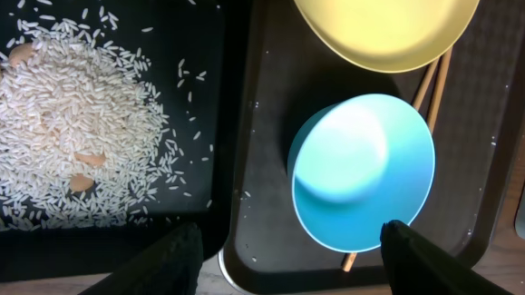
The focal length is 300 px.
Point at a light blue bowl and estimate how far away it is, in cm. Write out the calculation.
Location: (361, 160)
Endpoints: (292, 186), (435, 159)
Apparent size = √((435 − 292)² + (186 − 159)²) = 146 px
True size ≈ 11.5 cm
Distance = focal length × true size ÷ apparent size = 300 × 11.5 ÷ 146 = 23.6 cm
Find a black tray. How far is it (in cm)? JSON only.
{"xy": [199, 33], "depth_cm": 20.3}
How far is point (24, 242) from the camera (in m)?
0.186
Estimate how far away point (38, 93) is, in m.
0.174
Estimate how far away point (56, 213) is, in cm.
19.4
